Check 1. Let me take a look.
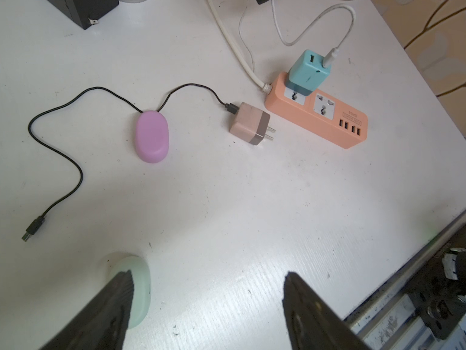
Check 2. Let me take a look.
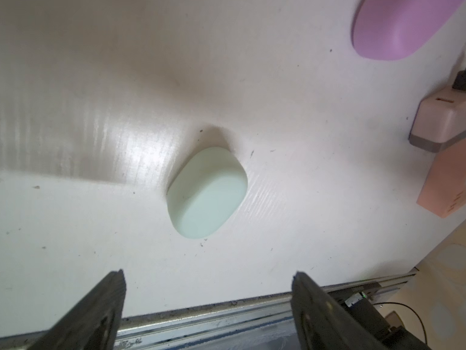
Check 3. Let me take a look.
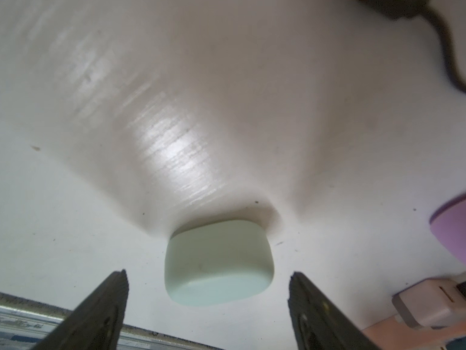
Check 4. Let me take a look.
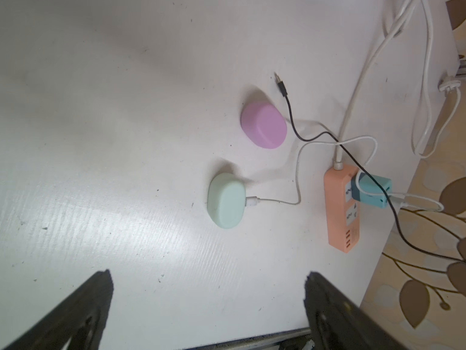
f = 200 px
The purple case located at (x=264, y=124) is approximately 4cm in width.
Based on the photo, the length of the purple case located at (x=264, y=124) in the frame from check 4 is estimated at 6cm.
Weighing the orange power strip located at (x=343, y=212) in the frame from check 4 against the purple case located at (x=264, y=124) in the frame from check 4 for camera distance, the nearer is the purple case.
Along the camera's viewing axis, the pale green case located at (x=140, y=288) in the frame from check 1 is 22cm out.
